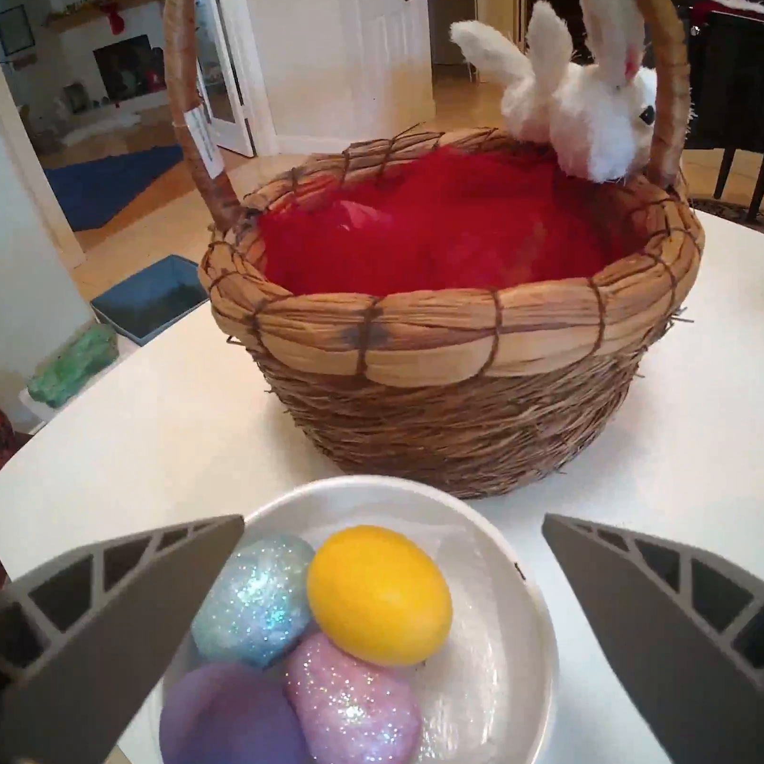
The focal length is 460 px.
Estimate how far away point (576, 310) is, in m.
0.147
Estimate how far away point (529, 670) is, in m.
0.150
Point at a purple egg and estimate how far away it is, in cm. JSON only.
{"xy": [227, 756], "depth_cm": 11.0}
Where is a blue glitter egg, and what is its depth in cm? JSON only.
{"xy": [254, 601], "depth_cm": 15.4}
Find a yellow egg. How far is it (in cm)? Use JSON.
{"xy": [378, 595], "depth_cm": 13.4}
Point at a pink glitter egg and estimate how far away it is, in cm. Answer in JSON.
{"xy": [354, 715], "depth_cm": 13.1}
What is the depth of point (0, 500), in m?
0.269
